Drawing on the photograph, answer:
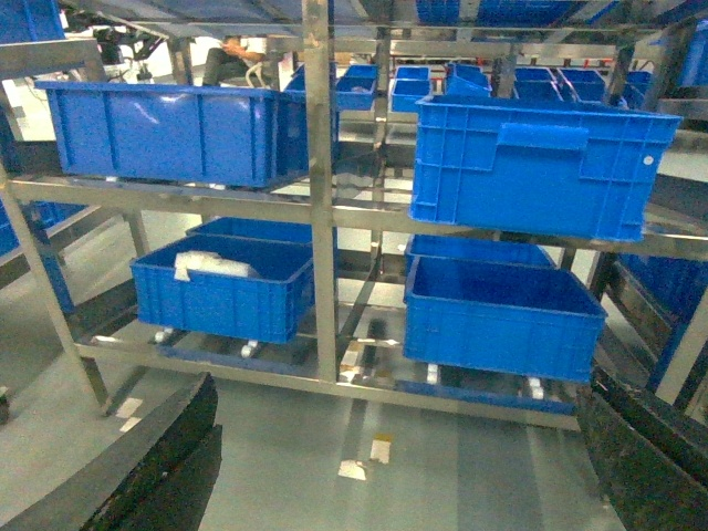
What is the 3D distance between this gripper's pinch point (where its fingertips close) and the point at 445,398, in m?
0.886

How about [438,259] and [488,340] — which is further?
[438,259]

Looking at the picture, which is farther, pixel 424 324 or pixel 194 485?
pixel 424 324

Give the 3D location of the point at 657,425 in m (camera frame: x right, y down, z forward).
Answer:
(0.052, 0.026, 0.081)

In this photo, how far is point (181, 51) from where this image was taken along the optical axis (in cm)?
130.2

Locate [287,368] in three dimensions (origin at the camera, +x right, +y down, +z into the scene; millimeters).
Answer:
(-182, 199, 1008)

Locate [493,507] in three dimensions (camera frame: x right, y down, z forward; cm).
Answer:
(28.7, 51.6, 101.5)

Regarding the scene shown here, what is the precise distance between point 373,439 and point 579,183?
84.9 cm

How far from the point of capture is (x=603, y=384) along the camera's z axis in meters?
0.093

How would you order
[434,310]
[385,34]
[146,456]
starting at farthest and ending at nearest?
[385,34]
[434,310]
[146,456]

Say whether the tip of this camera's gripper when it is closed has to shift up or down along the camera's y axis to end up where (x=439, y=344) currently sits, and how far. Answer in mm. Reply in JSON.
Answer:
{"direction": "down", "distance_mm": 123}

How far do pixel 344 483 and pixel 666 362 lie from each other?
2.413 ft

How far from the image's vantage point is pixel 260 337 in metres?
1.085

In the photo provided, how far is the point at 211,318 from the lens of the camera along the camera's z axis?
1089 millimetres

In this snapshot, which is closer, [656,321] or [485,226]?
[485,226]

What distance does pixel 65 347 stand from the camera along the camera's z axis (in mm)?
1073

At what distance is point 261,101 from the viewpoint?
0.777m

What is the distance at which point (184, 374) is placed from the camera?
136.3cm

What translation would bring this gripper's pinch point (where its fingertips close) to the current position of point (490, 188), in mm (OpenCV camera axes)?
(157, -148, 501)

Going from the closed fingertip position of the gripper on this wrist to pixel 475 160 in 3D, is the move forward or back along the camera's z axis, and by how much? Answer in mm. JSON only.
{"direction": "forward", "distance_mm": 488}

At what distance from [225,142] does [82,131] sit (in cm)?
29.5

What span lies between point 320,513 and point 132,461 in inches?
41.36

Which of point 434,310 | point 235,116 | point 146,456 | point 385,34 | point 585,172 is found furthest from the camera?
point 385,34

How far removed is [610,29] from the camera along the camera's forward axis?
3.283ft

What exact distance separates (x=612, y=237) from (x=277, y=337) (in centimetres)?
75.2

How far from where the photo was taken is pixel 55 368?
4.542 ft

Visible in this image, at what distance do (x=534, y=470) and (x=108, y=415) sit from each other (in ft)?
3.732
